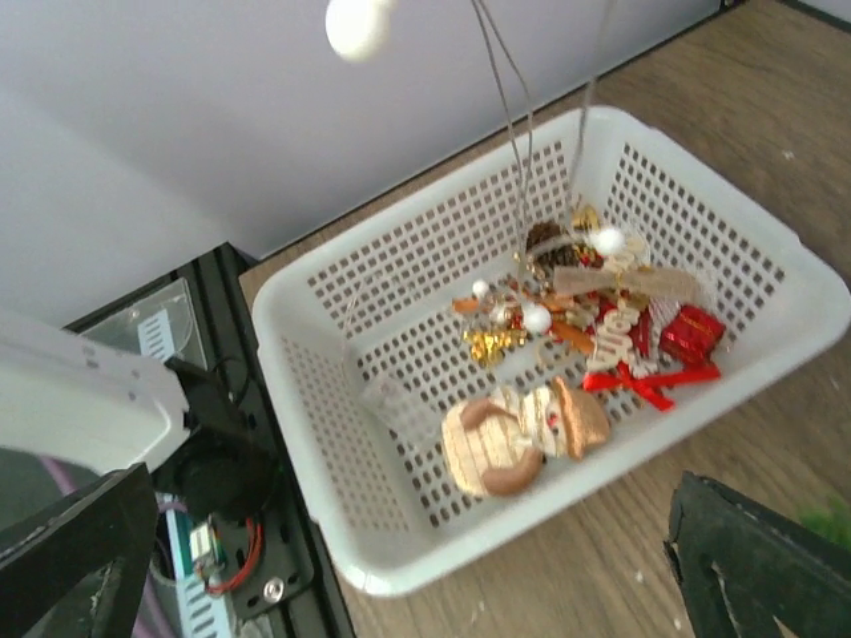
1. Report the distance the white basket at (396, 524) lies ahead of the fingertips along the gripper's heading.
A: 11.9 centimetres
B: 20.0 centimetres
B
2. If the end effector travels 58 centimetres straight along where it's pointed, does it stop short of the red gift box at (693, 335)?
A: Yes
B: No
B
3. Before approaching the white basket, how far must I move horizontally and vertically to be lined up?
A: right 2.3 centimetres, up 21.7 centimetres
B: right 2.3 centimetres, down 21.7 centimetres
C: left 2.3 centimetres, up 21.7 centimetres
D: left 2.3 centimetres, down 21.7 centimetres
D
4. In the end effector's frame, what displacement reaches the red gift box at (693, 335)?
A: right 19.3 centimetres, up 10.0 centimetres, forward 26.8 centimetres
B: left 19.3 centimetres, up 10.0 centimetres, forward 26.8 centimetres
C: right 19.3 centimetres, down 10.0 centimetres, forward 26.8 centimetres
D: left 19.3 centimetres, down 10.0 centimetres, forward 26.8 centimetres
C
